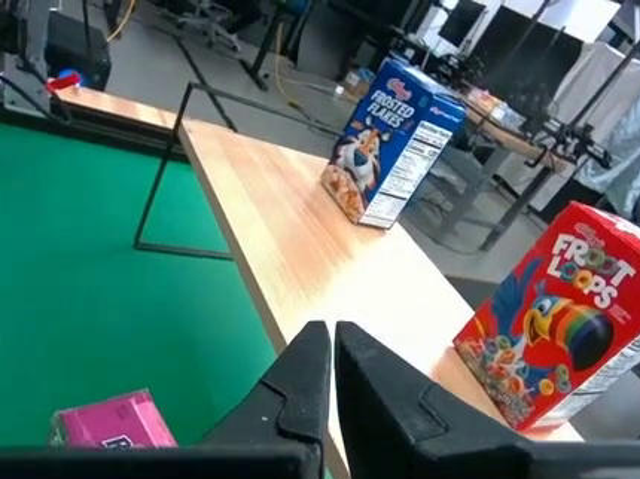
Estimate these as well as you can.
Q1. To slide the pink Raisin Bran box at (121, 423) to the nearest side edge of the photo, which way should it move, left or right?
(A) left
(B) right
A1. A

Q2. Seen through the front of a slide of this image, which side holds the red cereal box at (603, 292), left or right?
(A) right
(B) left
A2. A

